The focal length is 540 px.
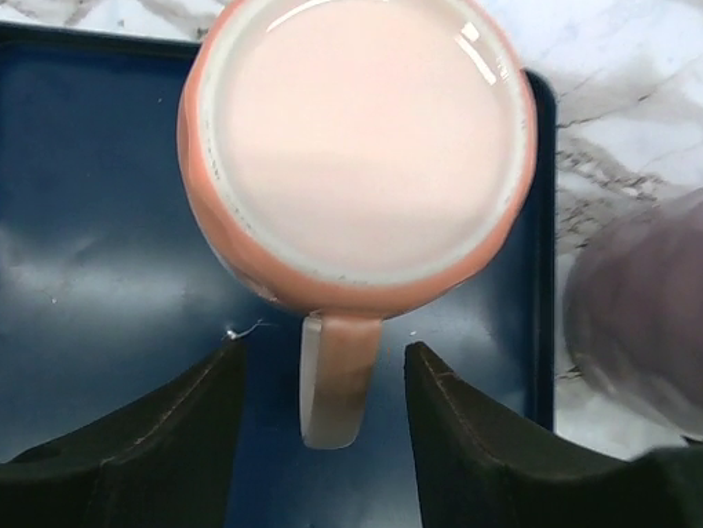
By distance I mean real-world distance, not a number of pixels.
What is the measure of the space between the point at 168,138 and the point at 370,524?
16.1 centimetres

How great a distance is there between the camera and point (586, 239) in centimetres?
21.7

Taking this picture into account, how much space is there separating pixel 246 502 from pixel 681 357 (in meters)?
0.149

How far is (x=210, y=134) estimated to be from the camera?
101 mm

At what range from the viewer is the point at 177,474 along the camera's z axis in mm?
90

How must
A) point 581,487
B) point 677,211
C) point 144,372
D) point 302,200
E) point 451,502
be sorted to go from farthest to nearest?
point 144,372, point 677,211, point 302,200, point 451,502, point 581,487

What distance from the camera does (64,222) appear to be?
0.192 meters

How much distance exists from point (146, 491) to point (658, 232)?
0.160m

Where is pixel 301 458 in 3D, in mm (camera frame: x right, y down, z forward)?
(-19, 72, 196)

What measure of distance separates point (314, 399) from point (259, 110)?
62mm

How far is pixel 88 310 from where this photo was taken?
0.191m

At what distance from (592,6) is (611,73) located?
0.029m

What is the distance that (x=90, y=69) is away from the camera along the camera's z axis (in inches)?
7.76

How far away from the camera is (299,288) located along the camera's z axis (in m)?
0.104

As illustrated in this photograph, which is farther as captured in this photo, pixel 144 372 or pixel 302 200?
pixel 144 372

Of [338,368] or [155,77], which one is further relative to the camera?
[155,77]

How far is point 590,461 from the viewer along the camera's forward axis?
70mm

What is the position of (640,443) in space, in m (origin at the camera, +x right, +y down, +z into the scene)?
(0.116, 0.072, 0.214)

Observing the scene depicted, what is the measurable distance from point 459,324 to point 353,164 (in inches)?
4.59

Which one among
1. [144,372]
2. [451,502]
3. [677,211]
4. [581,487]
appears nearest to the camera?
[581,487]

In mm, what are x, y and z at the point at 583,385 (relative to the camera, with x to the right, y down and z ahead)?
(92, 48, 213)

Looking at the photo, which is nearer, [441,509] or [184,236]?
[441,509]

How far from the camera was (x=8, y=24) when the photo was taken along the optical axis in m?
0.190
